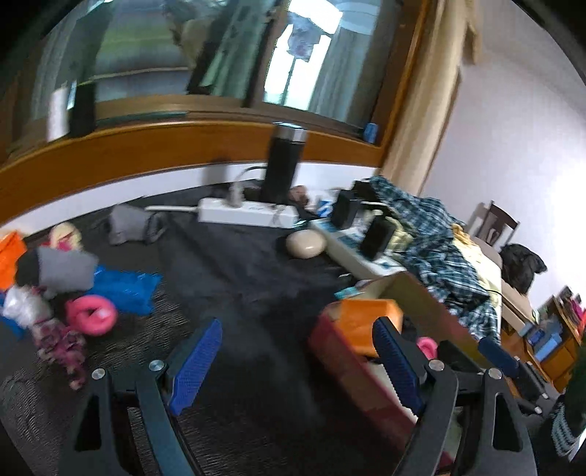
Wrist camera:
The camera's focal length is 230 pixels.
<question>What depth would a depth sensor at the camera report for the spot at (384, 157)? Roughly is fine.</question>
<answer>1083 mm</answer>
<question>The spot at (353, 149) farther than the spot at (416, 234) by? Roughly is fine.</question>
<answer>292 mm</answer>
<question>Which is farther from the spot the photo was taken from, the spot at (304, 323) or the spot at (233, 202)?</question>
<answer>The spot at (233, 202)</answer>
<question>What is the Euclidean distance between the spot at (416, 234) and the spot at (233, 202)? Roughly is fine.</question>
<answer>494 mm</answer>
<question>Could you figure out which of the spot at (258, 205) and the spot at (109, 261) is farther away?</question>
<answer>The spot at (258, 205)</answer>
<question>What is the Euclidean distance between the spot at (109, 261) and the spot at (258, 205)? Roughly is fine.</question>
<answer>287 mm</answer>
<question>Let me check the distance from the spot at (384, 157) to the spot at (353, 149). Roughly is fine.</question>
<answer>327 mm</answer>
